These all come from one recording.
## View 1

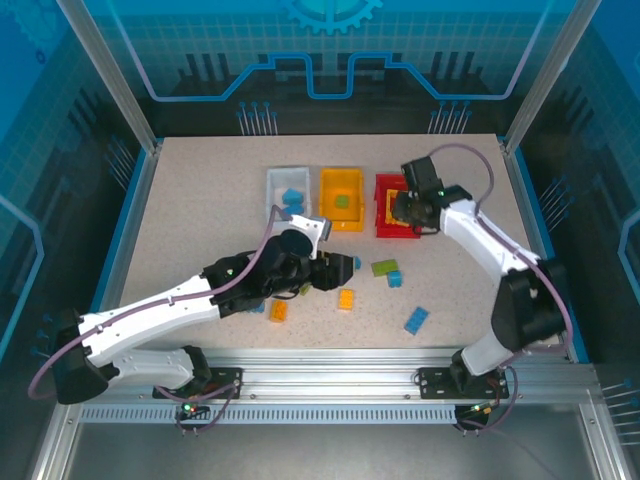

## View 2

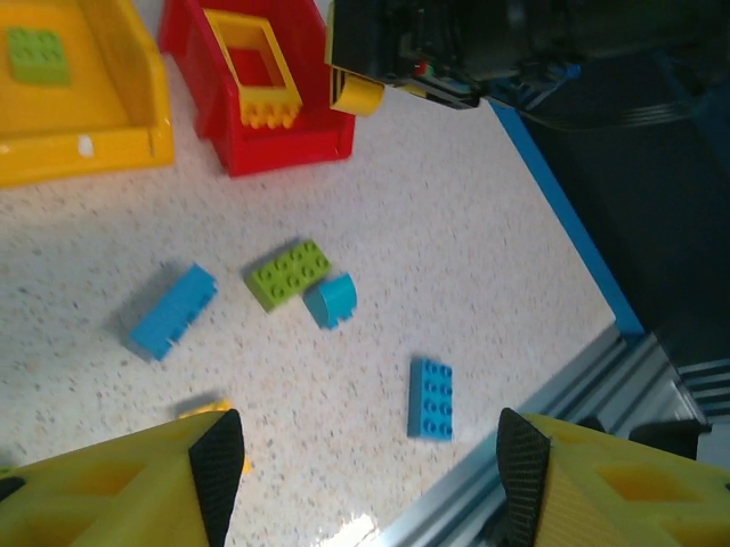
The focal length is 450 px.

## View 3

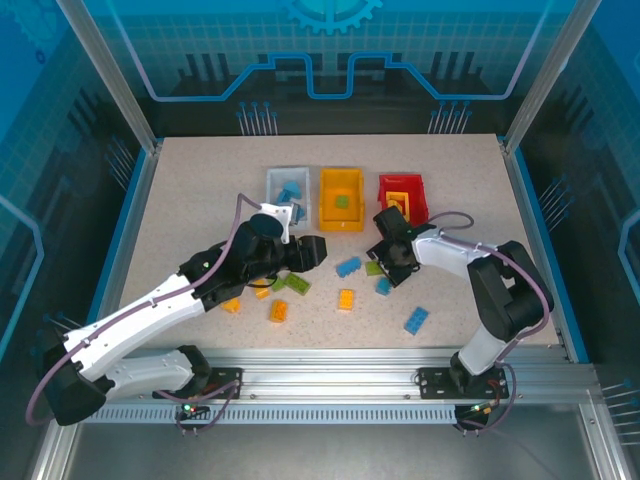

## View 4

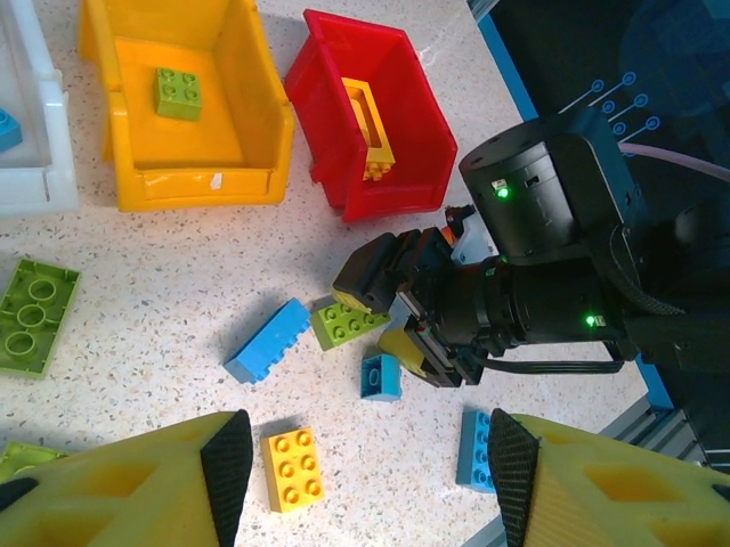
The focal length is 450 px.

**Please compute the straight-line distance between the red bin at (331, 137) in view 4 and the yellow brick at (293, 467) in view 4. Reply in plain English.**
I'd say 266 millimeters.

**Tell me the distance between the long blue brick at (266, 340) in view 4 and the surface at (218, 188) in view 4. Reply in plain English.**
Looks like 115 millimeters.

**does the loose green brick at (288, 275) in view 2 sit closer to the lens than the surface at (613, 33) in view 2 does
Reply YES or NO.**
NO

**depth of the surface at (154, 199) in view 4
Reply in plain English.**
I'd estimate 297 millimeters.

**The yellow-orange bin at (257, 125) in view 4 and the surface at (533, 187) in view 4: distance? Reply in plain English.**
Looks like 236 millimeters.

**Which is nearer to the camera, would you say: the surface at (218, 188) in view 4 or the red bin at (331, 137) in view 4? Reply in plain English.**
The surface at (218, 188) in view 4, by the look of it.

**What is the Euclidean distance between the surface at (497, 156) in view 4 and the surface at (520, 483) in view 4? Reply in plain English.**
Estimated: 169 millimeters.

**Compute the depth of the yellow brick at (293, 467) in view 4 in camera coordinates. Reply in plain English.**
292 millimeters or so.

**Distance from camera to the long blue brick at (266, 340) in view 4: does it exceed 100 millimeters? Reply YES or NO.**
YES

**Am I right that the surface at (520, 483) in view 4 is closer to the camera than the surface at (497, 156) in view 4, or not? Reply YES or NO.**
YES

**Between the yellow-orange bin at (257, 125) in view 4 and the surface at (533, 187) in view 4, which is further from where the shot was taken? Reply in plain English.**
The yellow-orange bin at (257, 125) in view 4 is farther.

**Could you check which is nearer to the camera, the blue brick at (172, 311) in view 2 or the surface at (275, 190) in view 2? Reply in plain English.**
The blue brick at (172, 311) in view 2 is closer to the camera.

